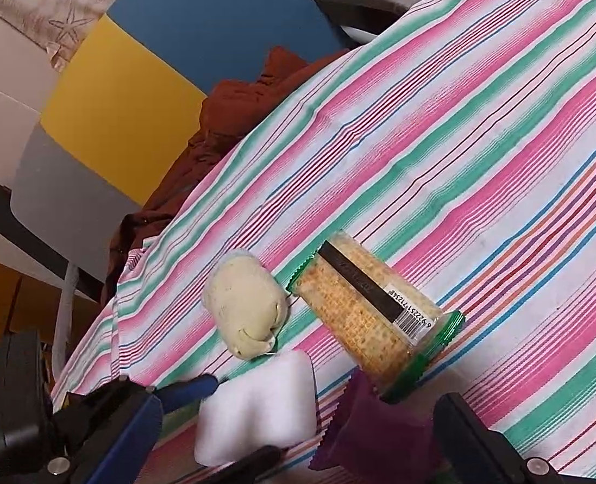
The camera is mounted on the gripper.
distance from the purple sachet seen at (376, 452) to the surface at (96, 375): 44.9 cm
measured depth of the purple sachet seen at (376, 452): 12.3 cm
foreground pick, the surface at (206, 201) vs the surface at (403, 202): The surface at (403, 202)
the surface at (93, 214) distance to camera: 91.3 cm
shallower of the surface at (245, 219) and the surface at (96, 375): The surface at (245, 219)
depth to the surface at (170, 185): 78.3 cm
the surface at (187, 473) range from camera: 21.2 cm
